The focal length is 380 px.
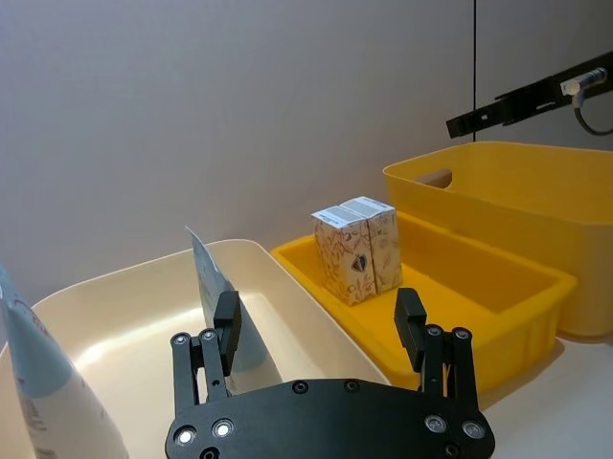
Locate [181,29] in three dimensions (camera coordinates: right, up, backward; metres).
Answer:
(-0.128, 0.208, -0.384)

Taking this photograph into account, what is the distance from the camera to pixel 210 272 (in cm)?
19.9

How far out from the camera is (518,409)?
278 mm

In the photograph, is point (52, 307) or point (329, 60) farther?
point (329, 60)

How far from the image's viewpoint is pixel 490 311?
0.380m

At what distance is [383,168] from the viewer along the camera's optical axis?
0.533m

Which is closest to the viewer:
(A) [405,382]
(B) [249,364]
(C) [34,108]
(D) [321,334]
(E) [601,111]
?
(B) [249,364]

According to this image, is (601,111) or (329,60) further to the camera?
(601,111)

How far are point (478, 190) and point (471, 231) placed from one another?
0.238 meters

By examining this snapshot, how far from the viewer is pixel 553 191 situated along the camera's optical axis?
0.492m

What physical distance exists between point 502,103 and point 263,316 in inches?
12.42

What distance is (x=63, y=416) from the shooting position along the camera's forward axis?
0.216 meters

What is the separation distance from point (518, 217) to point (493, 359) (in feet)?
0.415

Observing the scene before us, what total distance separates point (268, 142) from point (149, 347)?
272 millimetres

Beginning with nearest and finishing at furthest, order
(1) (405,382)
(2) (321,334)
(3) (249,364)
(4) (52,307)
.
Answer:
(3) (249,364)
(1) (405,382)
(2) (321,334)
(4) (52,307)

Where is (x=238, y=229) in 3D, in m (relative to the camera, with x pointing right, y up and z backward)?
(-0.085, 0.002, -0.473)

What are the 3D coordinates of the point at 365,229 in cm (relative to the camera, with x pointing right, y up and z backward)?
(6.3, 0.1, -39.7)

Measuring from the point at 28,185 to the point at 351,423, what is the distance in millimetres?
402

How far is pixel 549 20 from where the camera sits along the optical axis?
1.884 feet

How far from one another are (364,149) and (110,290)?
360 millimetres

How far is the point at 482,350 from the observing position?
0.823 ft

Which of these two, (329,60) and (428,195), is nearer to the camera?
(428,195)

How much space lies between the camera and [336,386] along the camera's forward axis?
0.397ft
